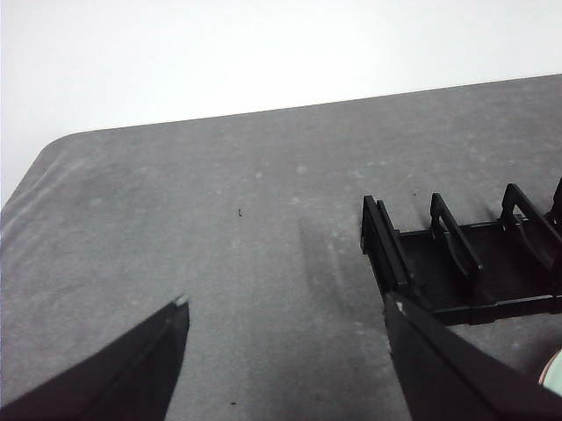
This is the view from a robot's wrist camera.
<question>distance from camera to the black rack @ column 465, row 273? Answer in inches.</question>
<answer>15 inches</answer>
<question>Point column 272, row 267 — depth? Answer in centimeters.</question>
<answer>46 centimeters</answer>
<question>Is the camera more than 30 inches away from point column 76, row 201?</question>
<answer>no</answer>
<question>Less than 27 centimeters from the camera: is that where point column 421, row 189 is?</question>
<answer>no</answer>
